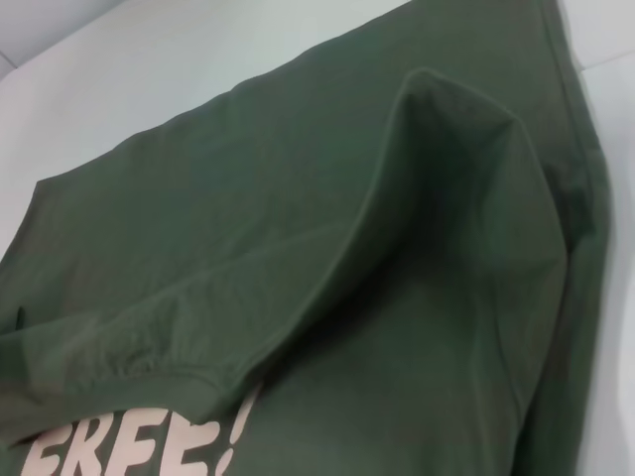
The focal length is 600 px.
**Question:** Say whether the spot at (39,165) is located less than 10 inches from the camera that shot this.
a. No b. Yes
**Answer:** a.

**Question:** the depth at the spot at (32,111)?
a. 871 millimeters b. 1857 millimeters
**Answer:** a.

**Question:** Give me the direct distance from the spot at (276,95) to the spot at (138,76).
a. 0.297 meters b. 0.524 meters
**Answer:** a.

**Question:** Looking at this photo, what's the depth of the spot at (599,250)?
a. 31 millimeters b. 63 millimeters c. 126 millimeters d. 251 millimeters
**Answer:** d.

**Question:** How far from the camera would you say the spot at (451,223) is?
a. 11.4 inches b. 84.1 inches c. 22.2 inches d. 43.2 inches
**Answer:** a.

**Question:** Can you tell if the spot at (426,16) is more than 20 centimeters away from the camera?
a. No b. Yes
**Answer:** b.

